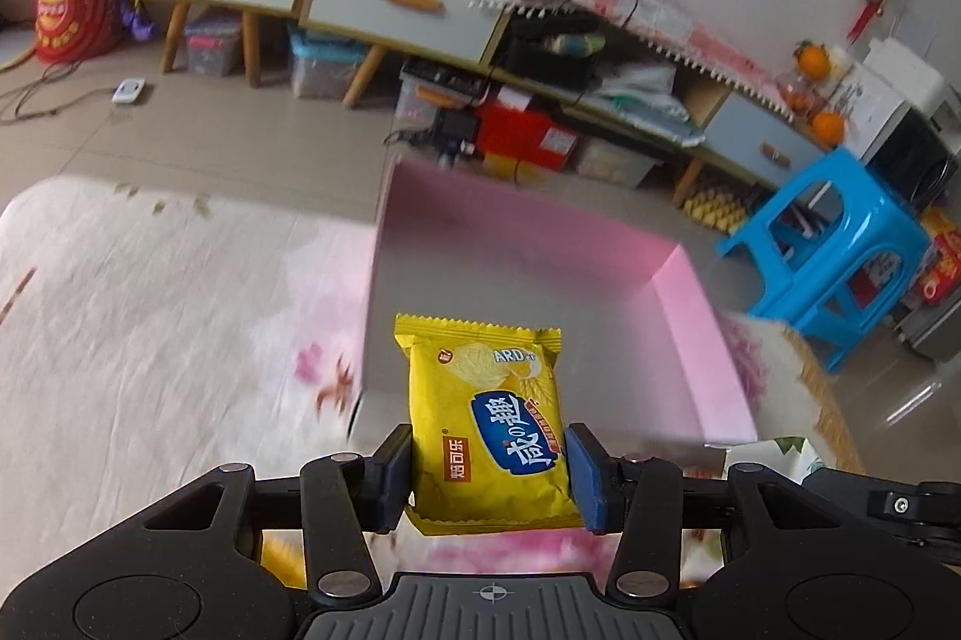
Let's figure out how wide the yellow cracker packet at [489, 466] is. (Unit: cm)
About 4.5 cm.

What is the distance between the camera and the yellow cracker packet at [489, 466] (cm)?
About 13.9 cm.

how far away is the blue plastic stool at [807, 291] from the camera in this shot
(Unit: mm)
About 990 mm.

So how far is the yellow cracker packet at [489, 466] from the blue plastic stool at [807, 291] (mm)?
About 1108 mm.

